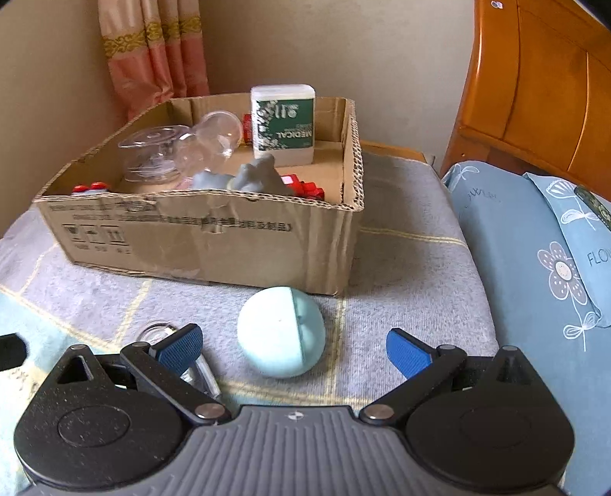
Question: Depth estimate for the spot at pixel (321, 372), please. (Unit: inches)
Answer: 6.3

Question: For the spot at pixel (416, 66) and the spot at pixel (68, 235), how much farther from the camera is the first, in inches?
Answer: 19.2

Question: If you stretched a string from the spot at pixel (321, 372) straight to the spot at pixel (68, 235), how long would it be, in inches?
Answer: 8.8

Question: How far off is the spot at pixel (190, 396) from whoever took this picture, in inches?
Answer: 2.3

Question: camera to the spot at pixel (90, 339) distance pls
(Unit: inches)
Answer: 6.2

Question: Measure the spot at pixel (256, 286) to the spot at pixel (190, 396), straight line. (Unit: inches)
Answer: 5.6

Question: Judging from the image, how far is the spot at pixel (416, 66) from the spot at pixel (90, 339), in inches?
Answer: 36.1

